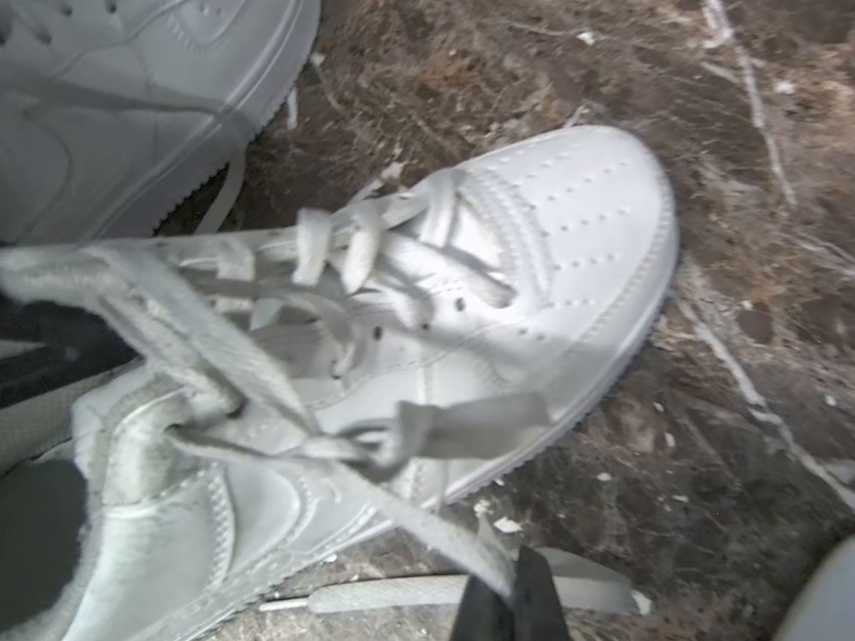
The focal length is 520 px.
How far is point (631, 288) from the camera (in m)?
0.180
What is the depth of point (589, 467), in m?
0.203
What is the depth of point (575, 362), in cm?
17.4
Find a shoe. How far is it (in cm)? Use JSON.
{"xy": [422, 331], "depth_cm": 14.8}
